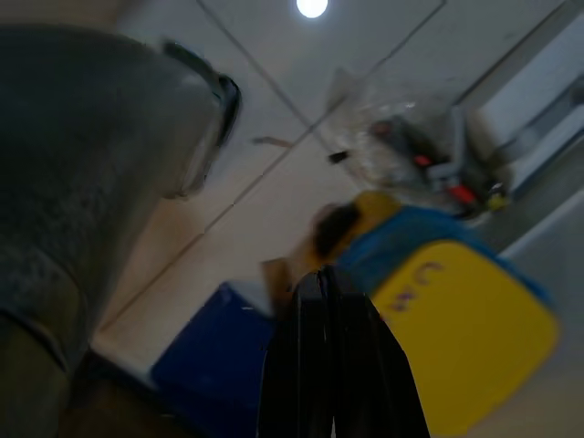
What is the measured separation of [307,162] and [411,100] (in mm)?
204

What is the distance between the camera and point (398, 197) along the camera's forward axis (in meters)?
0.649

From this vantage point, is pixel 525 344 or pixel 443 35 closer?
pixel 525 344

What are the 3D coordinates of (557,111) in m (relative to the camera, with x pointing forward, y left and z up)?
(0.569, -0.413, 0.154)

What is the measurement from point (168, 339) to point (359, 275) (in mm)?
494

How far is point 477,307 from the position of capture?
0.441 metres

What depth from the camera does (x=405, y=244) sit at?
443 mm

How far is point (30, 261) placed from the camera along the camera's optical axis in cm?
15.5

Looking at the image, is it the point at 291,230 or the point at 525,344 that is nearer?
the point at 525,344

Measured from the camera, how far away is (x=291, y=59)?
23.50 inches

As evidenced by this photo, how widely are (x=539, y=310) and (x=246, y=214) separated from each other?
0.469 m

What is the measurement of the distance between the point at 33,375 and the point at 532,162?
0.722 metres

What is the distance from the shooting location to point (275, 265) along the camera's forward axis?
0.730m

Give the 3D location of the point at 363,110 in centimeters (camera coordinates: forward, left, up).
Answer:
(62.8, -12.4, 17.1)

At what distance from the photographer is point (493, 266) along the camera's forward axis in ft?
1.392

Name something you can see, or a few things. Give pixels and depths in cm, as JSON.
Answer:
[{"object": "yellow-and-blue container", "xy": [457, 337], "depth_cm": 45.3}]

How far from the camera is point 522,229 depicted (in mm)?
656

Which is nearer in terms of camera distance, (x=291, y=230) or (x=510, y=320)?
(x=510, y=320)
